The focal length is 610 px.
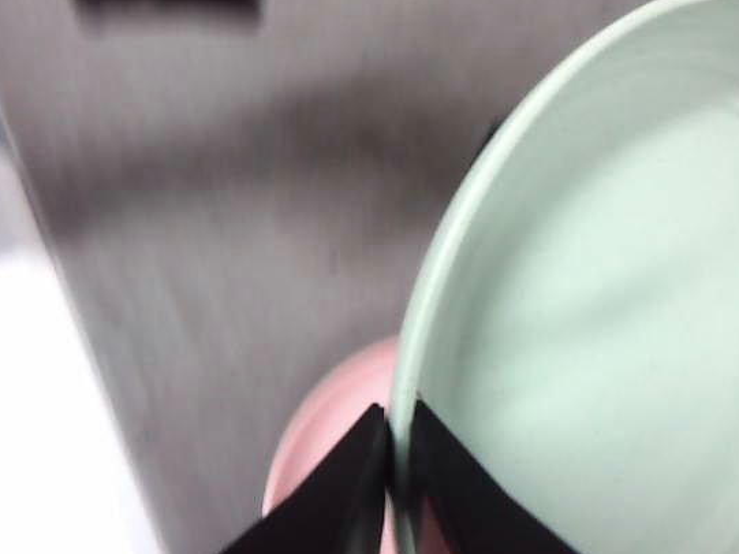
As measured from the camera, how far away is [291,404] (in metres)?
0.368

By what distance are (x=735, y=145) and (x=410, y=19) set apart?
403 millimetres

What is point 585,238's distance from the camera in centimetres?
14.5

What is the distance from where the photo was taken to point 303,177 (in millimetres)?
435

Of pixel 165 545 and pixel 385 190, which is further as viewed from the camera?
pixel 385 190

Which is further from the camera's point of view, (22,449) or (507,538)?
(22,449)

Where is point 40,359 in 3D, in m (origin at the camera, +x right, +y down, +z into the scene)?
(-0.187, 0.047, 0.361)

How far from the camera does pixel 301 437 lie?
13.34 inches

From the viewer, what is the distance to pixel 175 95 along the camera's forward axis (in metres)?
0.452

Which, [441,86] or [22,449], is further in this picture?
[441,86]

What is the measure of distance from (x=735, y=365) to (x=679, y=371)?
26 mm

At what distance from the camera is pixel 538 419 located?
15.1cm

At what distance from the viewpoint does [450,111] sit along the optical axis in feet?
1.565

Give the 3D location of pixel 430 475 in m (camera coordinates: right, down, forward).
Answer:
(0.009, 0.029, 0.090)

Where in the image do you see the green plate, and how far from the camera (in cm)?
[630,320], 15.8 cm

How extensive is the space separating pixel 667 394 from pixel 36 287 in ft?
1.155

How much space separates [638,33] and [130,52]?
1.408 ft

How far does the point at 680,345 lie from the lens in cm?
17.0
